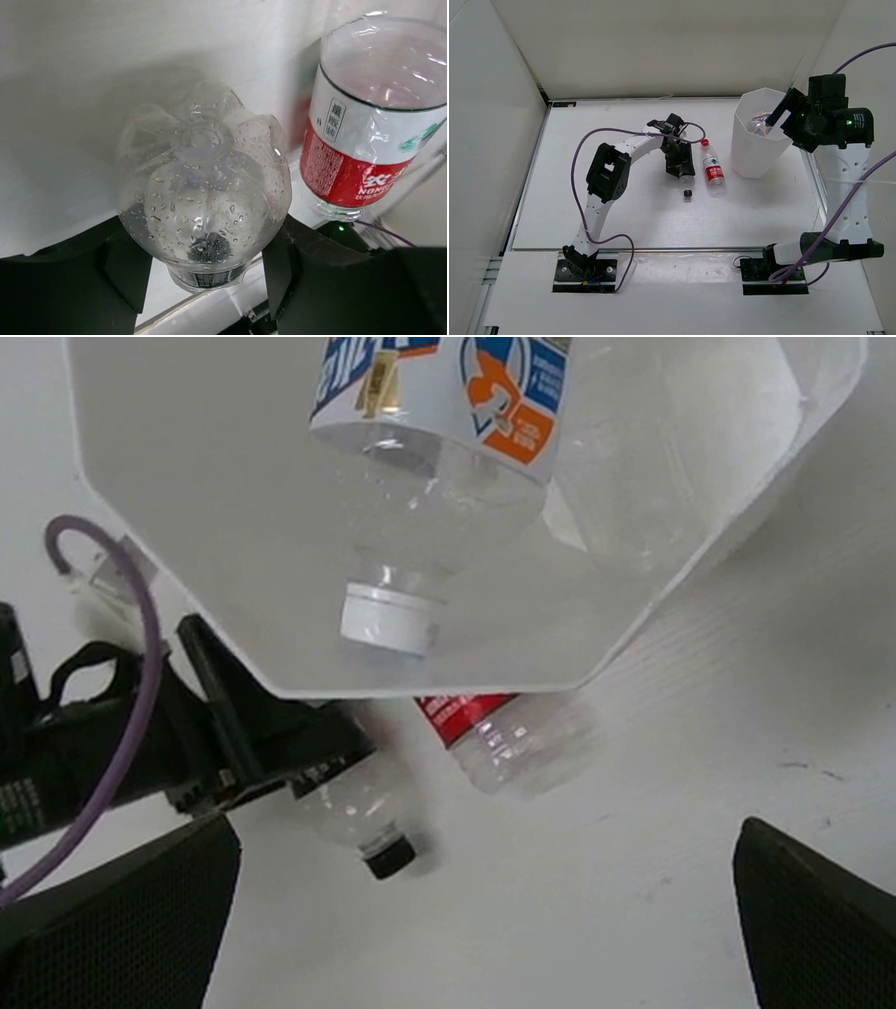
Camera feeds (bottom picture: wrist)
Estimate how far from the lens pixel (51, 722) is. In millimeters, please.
Close to 420 mm.
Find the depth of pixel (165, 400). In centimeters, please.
Pixel (165, 400) sits about 26.1 cm away.
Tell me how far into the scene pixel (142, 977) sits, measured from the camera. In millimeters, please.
Somewhere near 114 mm.
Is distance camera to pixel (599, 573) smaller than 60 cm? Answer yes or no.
Yes.
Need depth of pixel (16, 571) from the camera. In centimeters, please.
Close to 67.2 cm.
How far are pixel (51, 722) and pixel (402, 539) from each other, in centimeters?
roughly 24.8 cm
